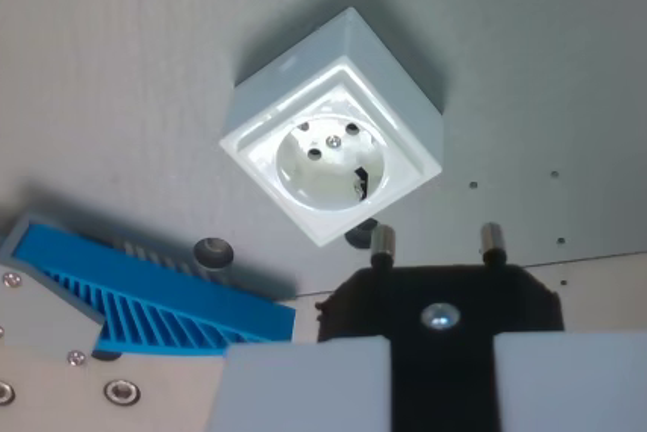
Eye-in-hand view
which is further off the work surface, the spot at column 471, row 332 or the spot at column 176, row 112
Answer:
spot at column 471, row 332
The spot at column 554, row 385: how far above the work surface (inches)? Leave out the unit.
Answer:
10.5
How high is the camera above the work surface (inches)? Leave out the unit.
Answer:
13.4
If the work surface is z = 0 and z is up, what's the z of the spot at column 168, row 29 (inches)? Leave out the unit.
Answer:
0.0
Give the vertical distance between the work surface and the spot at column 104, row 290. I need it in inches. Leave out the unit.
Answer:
1.3
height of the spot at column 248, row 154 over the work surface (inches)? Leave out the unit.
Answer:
1.9
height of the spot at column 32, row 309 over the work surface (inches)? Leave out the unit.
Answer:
1.5
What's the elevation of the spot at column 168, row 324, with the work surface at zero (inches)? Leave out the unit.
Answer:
1.3
